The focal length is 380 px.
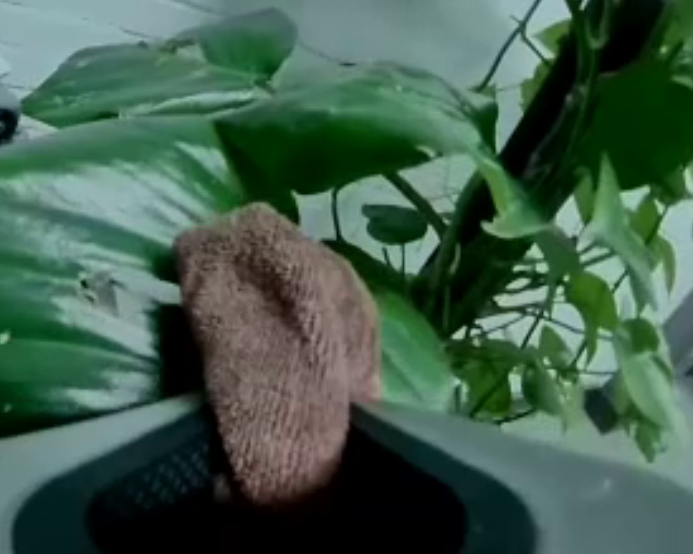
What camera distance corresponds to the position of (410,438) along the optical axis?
8.6 cm

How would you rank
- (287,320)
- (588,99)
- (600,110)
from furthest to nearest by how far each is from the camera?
1. (588,99)
2. (600,110)
3. (287,320)

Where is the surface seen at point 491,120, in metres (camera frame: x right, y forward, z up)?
(0.114, 0.270, 0.115)

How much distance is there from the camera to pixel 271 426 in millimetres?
87

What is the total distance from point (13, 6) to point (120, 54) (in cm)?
34.4

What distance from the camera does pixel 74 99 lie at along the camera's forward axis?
0.653 feet

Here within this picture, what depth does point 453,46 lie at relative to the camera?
0.546 metres

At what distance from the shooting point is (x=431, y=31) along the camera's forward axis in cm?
52.0

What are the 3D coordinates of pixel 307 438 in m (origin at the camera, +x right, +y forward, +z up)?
(-0.009, 0.091, -0.039)

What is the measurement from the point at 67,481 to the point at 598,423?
96.80 inches

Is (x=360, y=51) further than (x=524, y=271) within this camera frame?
Yes

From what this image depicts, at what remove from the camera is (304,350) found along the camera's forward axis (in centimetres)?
9.3

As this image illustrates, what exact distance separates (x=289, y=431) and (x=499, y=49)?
27.30 inches

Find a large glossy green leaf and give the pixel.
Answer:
(16,289)

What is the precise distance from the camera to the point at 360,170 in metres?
0.123

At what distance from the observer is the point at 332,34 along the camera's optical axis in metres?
0.488

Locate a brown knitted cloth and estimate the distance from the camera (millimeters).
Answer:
(276, 345), 93 millimeters

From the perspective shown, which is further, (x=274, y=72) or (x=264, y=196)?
(x=274, y=72)

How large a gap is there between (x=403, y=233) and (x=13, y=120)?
0.251 metres
